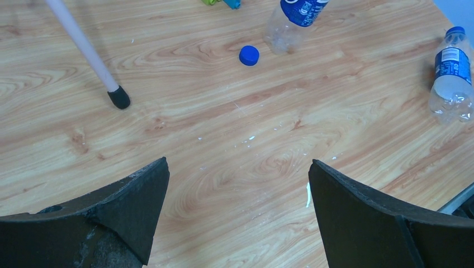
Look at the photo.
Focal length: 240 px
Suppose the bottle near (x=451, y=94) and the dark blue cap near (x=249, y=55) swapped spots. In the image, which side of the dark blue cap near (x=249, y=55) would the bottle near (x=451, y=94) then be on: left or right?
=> Left
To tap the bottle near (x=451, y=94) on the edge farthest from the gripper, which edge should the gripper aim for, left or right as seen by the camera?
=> Right
